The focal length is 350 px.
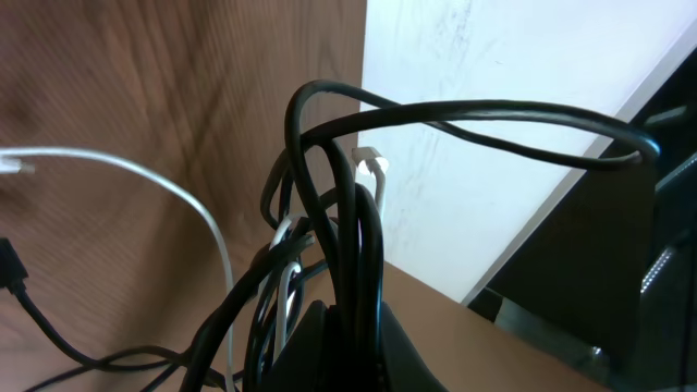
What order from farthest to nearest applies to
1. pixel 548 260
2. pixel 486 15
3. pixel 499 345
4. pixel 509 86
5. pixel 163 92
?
1. pixel 548 260
2. pixel 499 345
3. pixel 509 86
4. pixel 486 15
5. pixel 163 92

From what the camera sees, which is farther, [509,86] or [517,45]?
[509,86]

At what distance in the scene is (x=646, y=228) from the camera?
1109mm

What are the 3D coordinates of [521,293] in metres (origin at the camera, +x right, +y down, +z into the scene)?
(0.468, 0.267, 0.968)

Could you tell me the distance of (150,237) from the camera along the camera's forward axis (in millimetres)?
363

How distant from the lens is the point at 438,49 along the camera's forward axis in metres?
0.489

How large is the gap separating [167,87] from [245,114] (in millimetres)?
107

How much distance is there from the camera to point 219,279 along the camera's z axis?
0.520 m

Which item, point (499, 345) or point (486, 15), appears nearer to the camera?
point (486, 15)

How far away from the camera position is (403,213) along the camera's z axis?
81.7cm

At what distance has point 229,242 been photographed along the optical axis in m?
0.495

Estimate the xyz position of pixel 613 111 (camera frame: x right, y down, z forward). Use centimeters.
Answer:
(31.6, -10.2, 42.1)

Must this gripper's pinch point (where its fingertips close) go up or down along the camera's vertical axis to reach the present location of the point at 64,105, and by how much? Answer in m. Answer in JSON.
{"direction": "up", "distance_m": 0.095}

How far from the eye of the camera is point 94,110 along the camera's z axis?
0.834 ft

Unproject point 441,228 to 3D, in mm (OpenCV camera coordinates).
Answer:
(199, 69, 779)

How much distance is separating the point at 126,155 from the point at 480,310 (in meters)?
0.935

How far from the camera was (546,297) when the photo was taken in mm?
972

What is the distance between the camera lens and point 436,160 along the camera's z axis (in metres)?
0.641

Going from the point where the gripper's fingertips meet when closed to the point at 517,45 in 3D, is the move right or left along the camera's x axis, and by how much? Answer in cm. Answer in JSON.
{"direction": "right", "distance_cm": 20.4}

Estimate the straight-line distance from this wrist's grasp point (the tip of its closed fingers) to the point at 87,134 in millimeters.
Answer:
266

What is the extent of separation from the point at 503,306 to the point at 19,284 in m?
0.996

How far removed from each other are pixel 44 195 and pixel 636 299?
125.9 centimetres

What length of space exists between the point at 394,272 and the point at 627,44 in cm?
77.8

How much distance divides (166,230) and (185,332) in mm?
217

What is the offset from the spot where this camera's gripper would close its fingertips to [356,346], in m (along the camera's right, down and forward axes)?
(0.002, 0.000, -0.017)

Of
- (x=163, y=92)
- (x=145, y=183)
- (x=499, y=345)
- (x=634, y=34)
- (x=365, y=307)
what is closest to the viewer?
(x=365, y=307)
